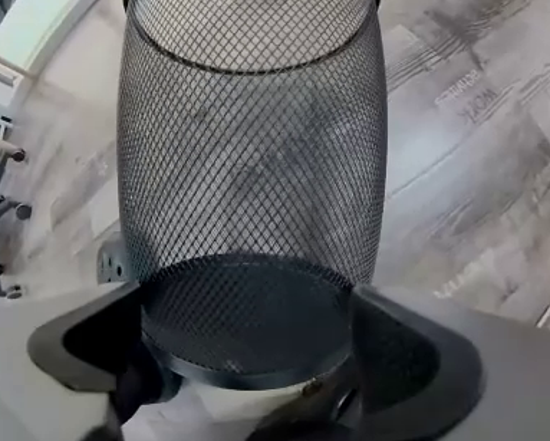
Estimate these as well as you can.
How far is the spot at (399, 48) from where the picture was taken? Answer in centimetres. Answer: 24.4 cm
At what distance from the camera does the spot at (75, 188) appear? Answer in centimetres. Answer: 41.9 cm
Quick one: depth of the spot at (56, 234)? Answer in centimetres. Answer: 43.3 cm
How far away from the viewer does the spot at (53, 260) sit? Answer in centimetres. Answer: 42.9 cm
